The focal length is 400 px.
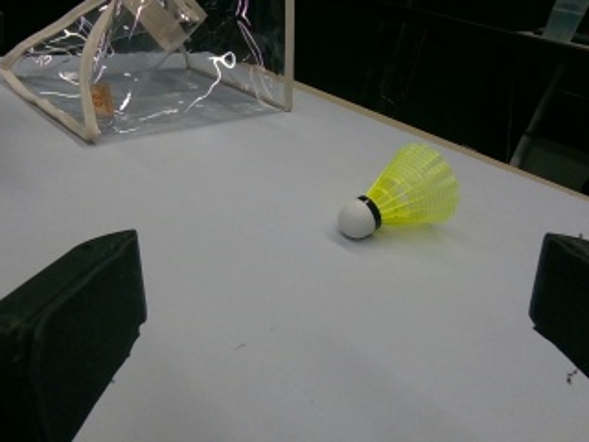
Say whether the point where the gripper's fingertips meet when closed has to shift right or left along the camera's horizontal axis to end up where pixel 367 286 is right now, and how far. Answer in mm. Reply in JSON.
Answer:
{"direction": "right", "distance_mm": 33}

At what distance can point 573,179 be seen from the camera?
1.46 m

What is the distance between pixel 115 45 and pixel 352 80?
1.58m

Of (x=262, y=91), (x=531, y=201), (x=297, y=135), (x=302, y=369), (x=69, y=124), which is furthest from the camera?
(x=262, y=91)

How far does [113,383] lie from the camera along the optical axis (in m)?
0.16

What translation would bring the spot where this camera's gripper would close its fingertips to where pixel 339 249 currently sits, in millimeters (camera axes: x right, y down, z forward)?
(19, 11, 155)

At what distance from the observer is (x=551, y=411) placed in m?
0.18

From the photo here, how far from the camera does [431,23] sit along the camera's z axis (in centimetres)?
113.1

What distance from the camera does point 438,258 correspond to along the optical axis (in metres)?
0.27

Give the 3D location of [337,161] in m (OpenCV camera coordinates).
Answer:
(0.043, -0.059, 0.392)

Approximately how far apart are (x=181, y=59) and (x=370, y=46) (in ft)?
4.89

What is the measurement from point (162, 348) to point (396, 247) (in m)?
0.17

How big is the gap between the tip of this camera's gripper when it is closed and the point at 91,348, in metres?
0.07

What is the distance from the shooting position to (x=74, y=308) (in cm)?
6.2

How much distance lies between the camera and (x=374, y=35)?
1.72 metres

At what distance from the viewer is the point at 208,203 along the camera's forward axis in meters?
0.29

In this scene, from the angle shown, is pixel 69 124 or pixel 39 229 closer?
pixel 39 229

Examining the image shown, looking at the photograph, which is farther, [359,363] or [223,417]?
[359,363]

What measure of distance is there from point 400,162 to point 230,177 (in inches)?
5.32

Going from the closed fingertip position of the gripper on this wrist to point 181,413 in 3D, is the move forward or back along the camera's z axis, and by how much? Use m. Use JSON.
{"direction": "forward", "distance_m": 0.046}

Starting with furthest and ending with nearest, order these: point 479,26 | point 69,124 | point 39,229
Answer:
point 479,26
point 69,124
point 39,229

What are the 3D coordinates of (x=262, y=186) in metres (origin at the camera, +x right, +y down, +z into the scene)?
(-0.026, -0.027, 0.323)

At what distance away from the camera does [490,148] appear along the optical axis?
171.3cm

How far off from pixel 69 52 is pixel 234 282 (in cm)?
36.1

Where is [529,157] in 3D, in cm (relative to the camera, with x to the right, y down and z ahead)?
(92.3, -24.9, 154.3)

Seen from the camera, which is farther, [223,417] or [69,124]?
[69,124]

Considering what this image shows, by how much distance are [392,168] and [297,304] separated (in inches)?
5.15
